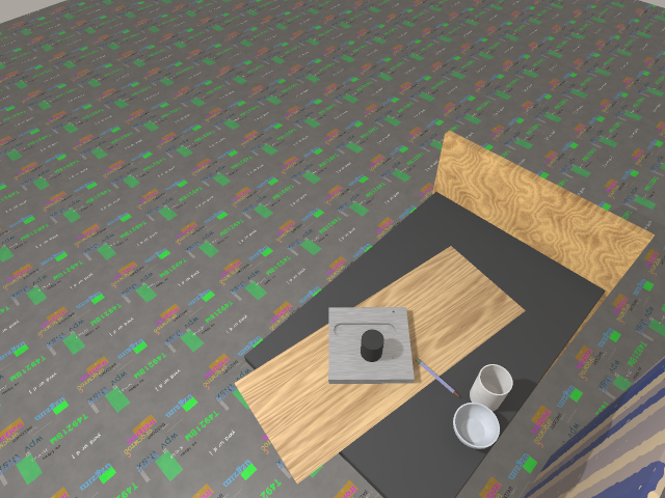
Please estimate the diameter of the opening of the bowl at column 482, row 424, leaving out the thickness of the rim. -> 82 mm
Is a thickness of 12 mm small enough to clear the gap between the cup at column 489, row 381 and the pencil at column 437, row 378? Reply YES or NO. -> YES
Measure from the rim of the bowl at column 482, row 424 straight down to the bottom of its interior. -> 33 mm
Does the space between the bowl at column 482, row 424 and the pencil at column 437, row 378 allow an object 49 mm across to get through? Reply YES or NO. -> NO
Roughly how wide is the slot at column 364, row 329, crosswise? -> 35 mm
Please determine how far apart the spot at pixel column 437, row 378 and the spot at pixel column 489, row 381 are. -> 107 mm
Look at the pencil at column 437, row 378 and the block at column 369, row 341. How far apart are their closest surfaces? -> 10 mm
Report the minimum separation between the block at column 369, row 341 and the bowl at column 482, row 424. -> 104 mm
